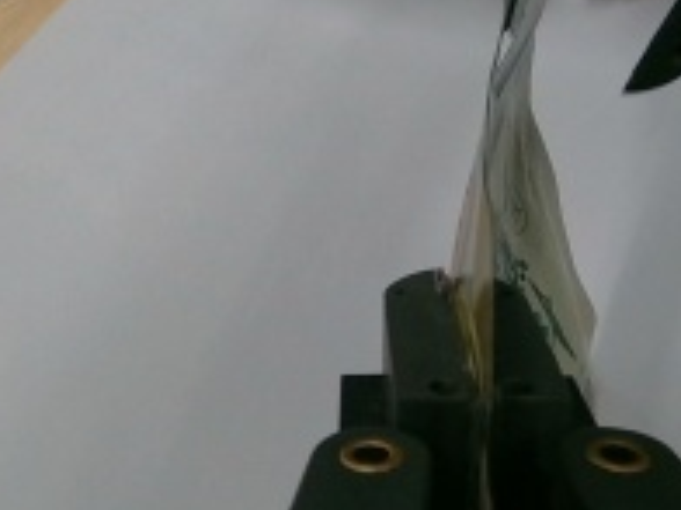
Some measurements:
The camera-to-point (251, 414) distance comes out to 27.4 cm.
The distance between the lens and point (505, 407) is 8.1 cm.
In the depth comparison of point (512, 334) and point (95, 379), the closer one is point (512, 334).
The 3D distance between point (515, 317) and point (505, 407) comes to 2.2 cm.
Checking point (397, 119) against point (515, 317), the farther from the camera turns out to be point (397, 119).
